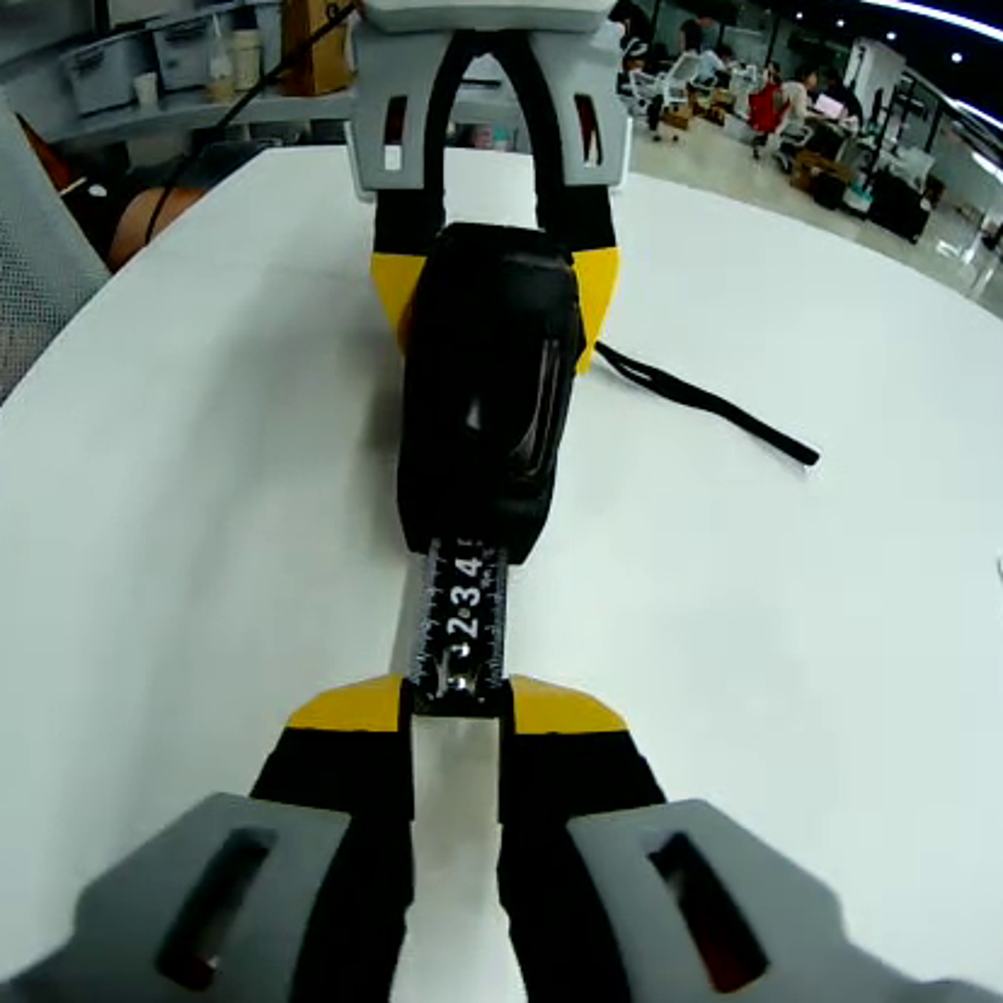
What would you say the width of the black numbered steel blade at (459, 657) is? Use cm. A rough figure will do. 2 centimetres
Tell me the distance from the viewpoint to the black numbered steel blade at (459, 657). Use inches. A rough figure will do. 5 inches
